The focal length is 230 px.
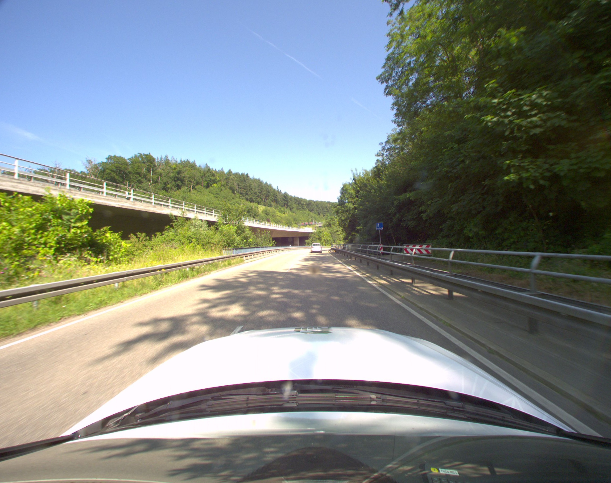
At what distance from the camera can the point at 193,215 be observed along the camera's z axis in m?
24.8

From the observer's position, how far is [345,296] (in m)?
6.36

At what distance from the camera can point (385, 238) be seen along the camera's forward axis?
96.1 feet

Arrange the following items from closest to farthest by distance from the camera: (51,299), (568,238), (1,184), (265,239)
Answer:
(51,299)
(568,238)
(1,184)
(265,239)

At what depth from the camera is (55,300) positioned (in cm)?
525

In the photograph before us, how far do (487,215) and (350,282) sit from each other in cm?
576

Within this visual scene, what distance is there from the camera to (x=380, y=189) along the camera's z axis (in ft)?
87.3

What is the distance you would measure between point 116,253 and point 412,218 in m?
19.5

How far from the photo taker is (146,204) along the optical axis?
22.3 m

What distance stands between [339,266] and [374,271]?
387 cm

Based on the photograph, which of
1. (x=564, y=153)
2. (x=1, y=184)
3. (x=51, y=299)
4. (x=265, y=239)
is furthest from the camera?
(x=265, y=239)

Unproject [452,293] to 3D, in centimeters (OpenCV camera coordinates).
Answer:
(339, 125, 545)

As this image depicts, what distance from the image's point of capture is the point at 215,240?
1917 cm

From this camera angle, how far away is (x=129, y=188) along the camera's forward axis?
1866 cm

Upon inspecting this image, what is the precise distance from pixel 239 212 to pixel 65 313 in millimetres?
23970

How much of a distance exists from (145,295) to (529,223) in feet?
41.2

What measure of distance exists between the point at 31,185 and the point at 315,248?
27063 mm

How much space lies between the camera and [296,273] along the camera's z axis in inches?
436

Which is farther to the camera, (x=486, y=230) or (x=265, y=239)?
(x=265, y=239)

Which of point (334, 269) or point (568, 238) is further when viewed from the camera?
point (334, 269)

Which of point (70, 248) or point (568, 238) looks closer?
point (568, 238)

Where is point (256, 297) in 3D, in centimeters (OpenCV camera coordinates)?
(-150, 159, 639)

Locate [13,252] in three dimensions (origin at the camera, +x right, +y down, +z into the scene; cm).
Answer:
(-1072, 43, 827)
